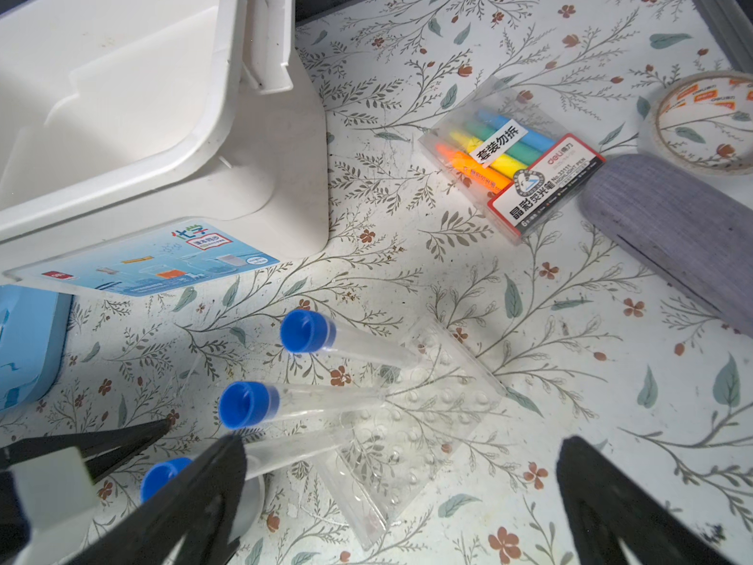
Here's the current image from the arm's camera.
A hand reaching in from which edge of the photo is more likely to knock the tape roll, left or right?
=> right
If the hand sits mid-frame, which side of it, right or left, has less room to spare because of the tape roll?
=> right
